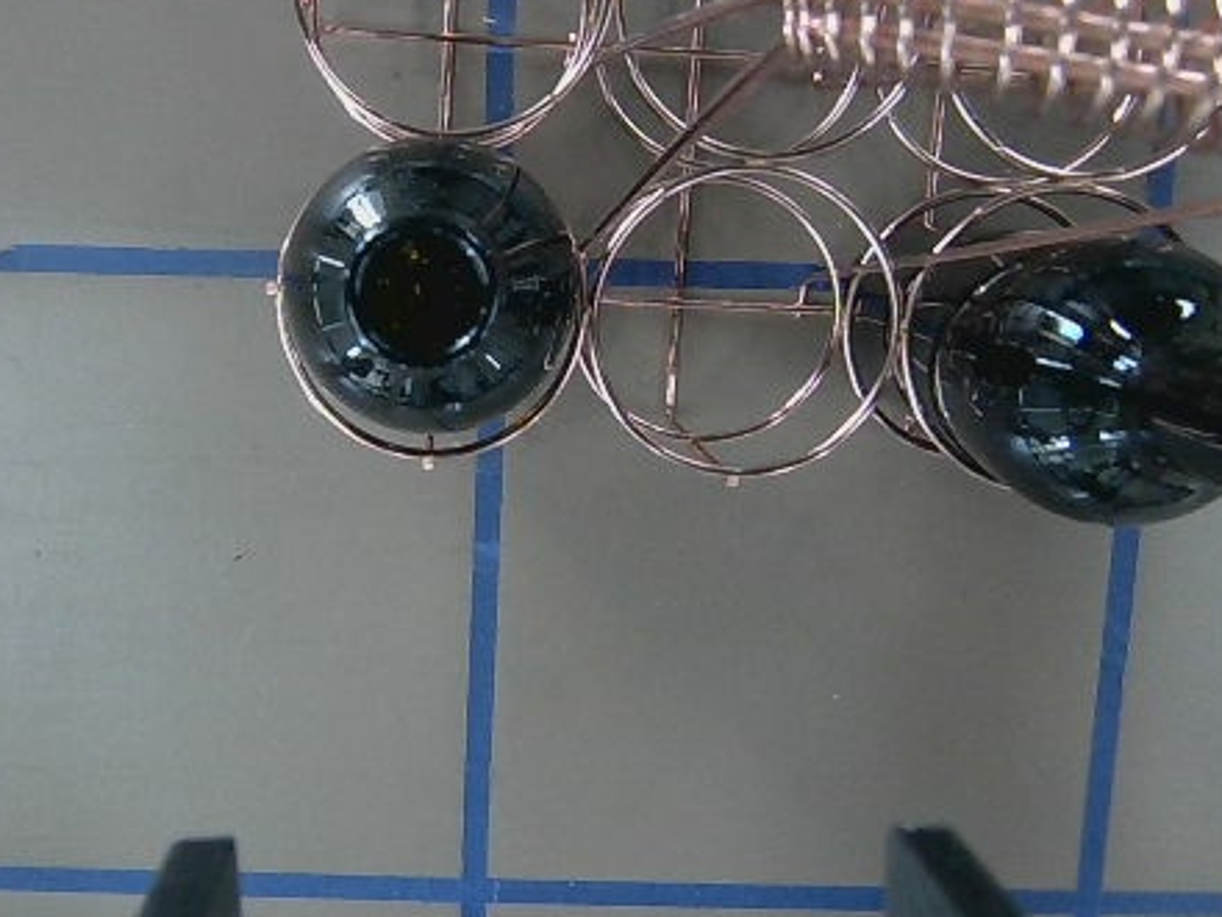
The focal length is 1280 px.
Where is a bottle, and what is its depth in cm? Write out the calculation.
Location: (1106, 376)
Endpoints: (1118, 524), (1143, 230)
Size in pixels = √((1143 - 1118)² + (524 - 230)²) = 295 px
Actual size ≈ 7.3 cm
Depth = focal length · actual size / size in pixels = 1280 · 7.3 / 295 = 31.7 cm
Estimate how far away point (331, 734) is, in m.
0.488
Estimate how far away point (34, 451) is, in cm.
47.4
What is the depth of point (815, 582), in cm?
48.0
